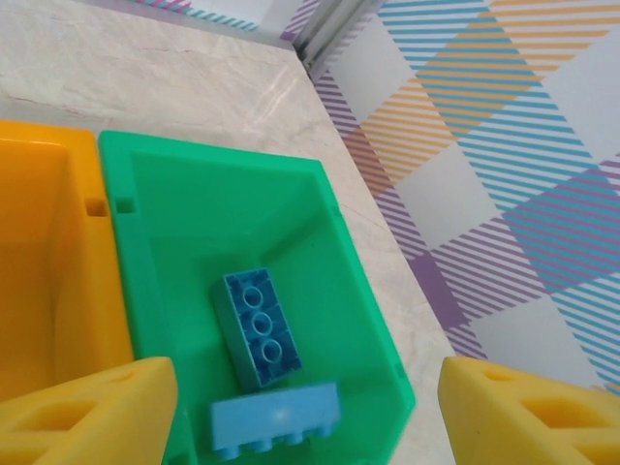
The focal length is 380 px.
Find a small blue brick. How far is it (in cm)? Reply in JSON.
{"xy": [257, 420], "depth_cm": 17.3}
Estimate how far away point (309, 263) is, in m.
0.22
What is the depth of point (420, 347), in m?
0.33
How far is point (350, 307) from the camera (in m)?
0.20
